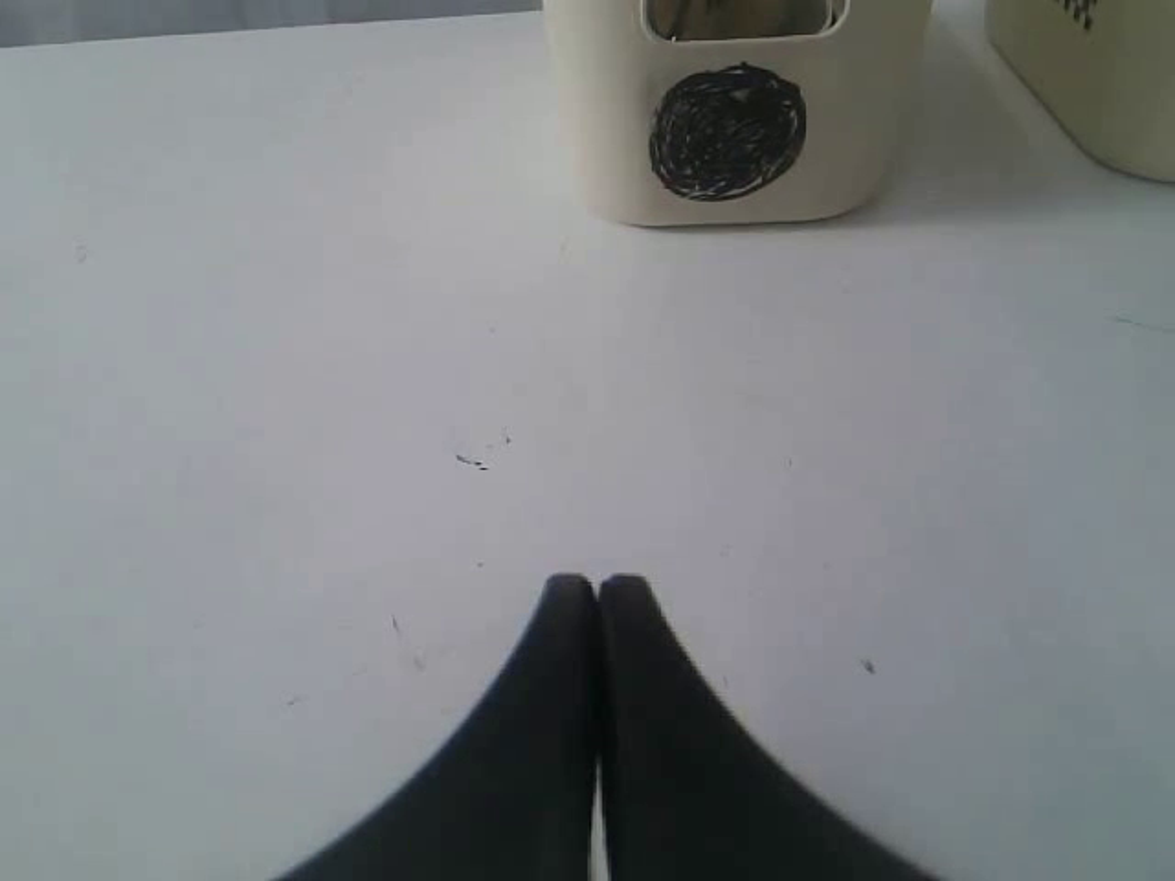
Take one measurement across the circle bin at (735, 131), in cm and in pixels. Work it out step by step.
Real span ≈ 15.2 cm
Opposite edges: (562, 112), (906, 112)
Span in the image = 906 − 562 = 344 px
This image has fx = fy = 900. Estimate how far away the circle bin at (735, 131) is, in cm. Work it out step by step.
Depth = focal length × real span / span in the image = 900 × 15.2 / 344 = 39.8 cm
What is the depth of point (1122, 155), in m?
0.433
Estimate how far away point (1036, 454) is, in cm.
31.0
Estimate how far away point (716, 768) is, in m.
0.074
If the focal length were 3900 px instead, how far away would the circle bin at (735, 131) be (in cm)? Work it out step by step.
Depth = focal length × real span / span in the image = 3900 × 15.2 / 344 = 172.3 cm
